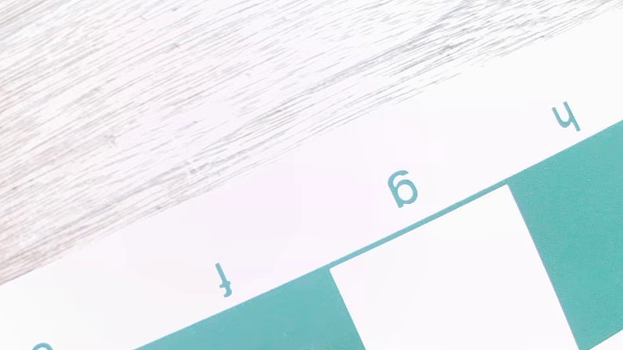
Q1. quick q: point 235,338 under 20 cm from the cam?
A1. yes

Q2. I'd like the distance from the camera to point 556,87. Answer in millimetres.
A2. 159 mm

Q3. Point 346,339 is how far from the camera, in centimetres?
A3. 14.8 cm

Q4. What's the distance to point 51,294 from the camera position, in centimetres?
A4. 15.0 cm

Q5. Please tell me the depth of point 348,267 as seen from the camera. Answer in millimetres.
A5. 151 mm

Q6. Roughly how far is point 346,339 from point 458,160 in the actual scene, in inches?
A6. 1.6 in

